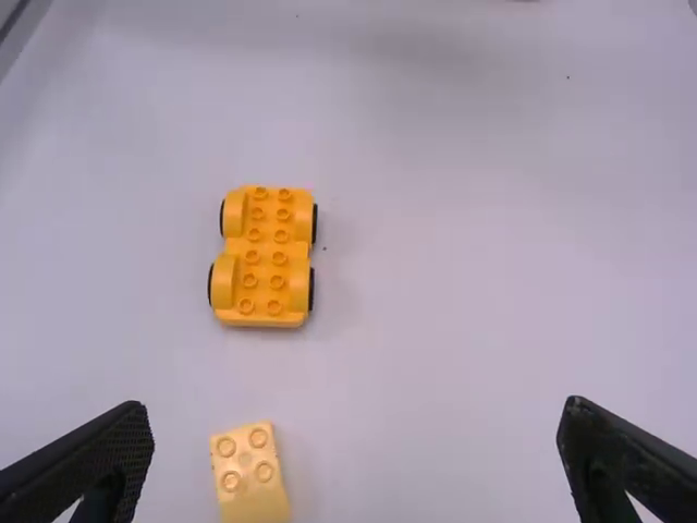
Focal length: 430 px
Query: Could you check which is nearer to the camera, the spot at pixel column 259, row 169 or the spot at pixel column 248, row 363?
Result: The spot at pixel column 248, row 363.
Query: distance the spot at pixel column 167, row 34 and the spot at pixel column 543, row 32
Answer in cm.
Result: Roughly 36.6 centimeters.
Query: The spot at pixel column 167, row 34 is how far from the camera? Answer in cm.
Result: Roughly 37.6 centimeters.
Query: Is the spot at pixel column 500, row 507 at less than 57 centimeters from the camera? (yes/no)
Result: Yes.
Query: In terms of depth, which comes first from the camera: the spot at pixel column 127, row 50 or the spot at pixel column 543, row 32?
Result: The spot at pixel column 127, row 50.
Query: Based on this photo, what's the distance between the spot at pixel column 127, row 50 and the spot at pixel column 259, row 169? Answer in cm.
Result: Roughly 17.2 centimeters.
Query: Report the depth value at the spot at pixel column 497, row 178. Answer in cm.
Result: Roughly 33.8 centimeters.
